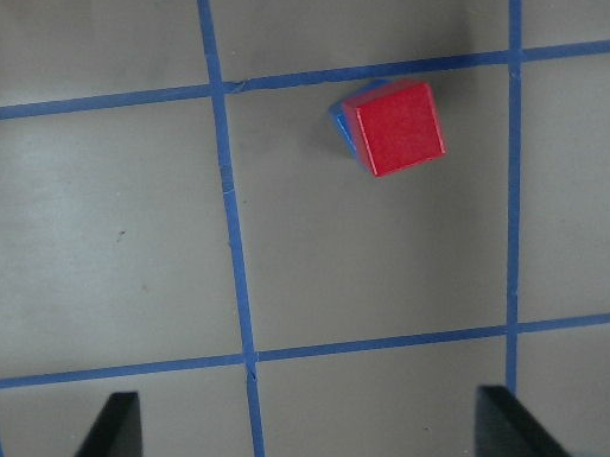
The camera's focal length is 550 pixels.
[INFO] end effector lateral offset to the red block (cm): right by 7.1
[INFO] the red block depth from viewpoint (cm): 35.3
